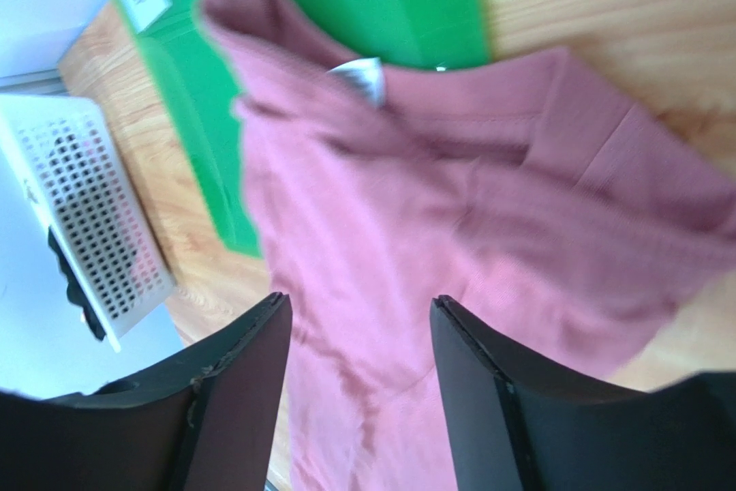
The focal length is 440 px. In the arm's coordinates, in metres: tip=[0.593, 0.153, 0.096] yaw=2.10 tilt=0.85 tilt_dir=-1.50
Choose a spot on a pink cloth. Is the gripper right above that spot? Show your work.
Pink cloth: at (506, 193)
Where the gripper would land: (463, 231)
Gap right in the image ≈ 0.014 m
Gap up in the image ≈ 0.021 m
Image right, in the arm's axes = (cos(yaw), sin(yaw)) = (cos(2.10), sin(2.10)) = (-0.505, 0.863)
Image up, in the arm's axes = (-sin(yaw), cos(yaw)) = (-0.863, -0.505)
Move = gap right · image right + gap up · image up = 0.014 · (-0.505, 0.863) + 0.021 · (-0.863, -0.505) = (-0.025, 0.001) m
Goal = tip + move = (0.593, 0.153) + (-0.025, 0.001) = (0.568, 0.154) m
Length of the move = √((-0.025)² + 0.001²) = 0.025 m
Lined up (within 0.02 m)? 0.025 ≥ 0.02, so no
